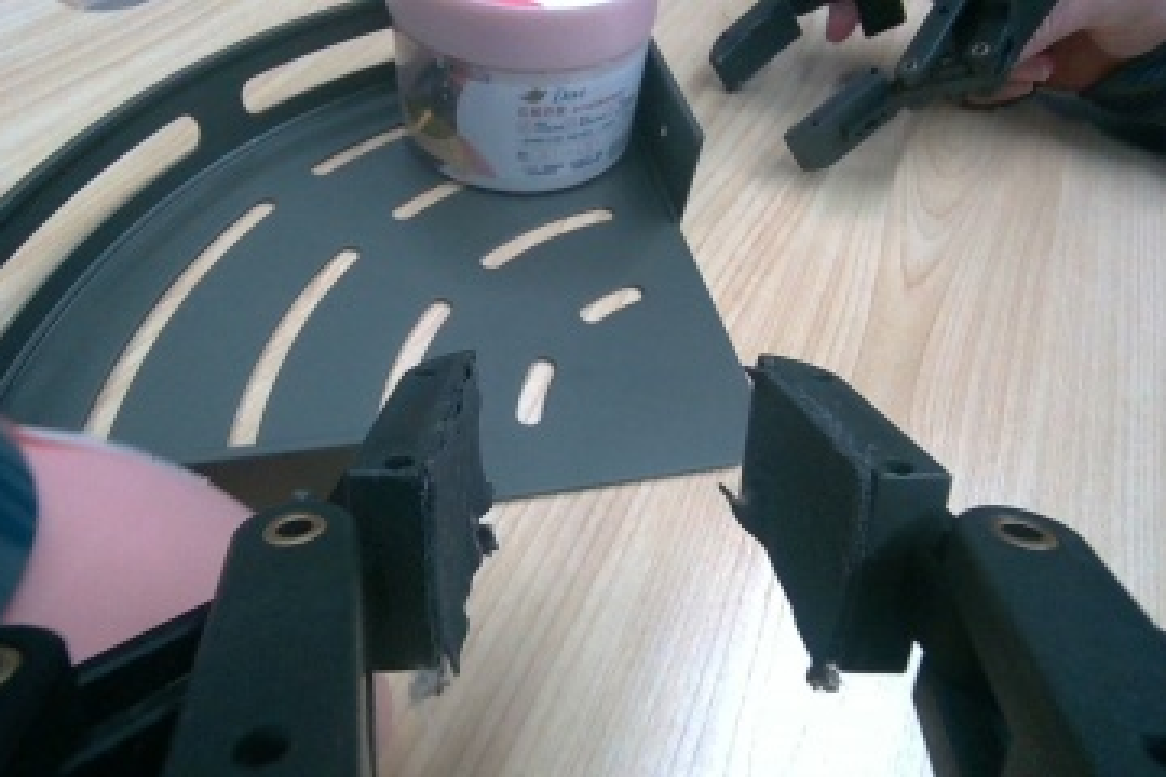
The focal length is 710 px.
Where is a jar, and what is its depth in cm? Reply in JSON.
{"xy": [519, 69], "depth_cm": 22.2}
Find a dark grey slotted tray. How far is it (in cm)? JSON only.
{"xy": [642, 419], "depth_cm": 21.1}
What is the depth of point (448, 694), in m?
0.163
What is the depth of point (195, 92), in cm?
23.8
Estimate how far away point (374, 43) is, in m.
0.316
